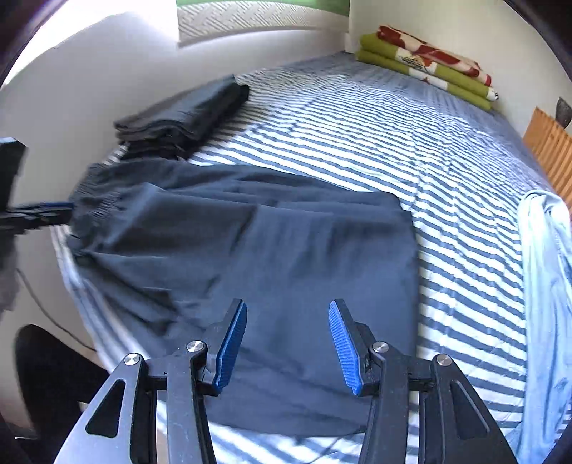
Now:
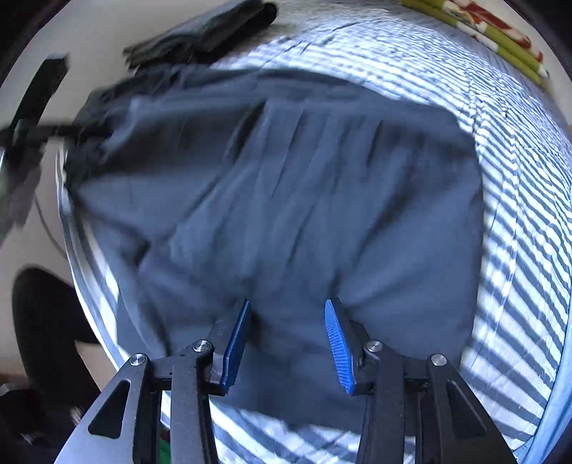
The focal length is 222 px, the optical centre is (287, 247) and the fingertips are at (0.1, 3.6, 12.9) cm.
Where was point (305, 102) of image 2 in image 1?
[282, 206]
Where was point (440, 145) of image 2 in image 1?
[383, 227]
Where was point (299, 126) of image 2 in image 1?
[278, 229]
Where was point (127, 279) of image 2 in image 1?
[156, 346]
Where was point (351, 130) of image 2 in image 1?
[317, 228]
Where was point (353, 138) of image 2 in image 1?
[317, 236]
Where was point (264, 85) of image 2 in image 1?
[247, 188]
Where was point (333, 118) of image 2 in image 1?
[304, 221]
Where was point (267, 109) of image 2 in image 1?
[253, 212]
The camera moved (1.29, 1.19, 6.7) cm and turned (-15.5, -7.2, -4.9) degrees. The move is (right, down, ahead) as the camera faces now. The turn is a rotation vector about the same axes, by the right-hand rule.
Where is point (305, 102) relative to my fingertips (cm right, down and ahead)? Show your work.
Match in image 1: (282, 206)
Lens distortion: too large to triangulate
Depth ≈ 14.8 cm
Right of the camera ≈ 1.5 cm
Down from the camera ≈ -11.5 cm
Offset = (right, down, depth) − fingertips = (1.5, -11.5, 14.8) − (0.1, 3.6, 12.9) = (1.4, -15.1, 1.9) cm
Would closing now pinch that exact spot? no
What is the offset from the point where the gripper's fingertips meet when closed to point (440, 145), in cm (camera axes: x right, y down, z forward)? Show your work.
Match in image 1: (383, 227)
Lens distortion: too large to triangulate
Depth ≈ 12.7 cm
Right of the camera ≈ 11.9 cm
Down from the camera ≈ -7.9 cm
Offset = (right, down, depth) − fingertips = (11.9, -7.9, 12.7) − (0.1, 3.6, 12.9) = (11.8, -11.5, -0.2) cm
Would closing now pinch that exact spot? no
